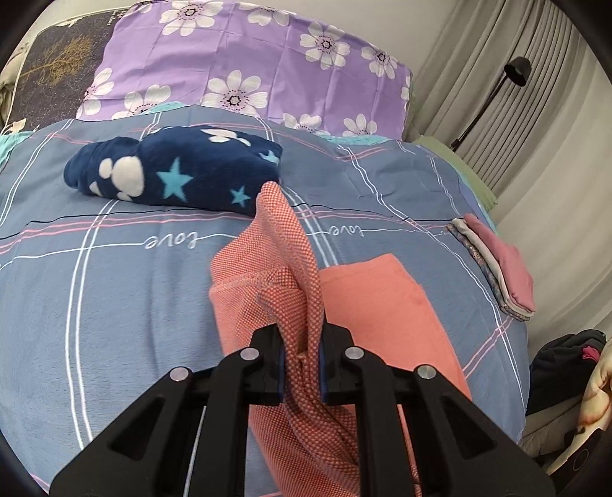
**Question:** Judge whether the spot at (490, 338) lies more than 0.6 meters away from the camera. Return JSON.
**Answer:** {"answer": false}

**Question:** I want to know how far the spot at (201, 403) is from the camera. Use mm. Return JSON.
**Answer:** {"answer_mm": 63}

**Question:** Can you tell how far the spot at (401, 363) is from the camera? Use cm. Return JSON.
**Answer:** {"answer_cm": 21.8}

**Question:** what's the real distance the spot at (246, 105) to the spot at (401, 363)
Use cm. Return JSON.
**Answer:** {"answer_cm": 89.2}

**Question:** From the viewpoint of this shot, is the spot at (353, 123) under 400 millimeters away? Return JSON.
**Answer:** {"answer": false}

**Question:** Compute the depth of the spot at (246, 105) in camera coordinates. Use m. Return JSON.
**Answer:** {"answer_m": 0.735}

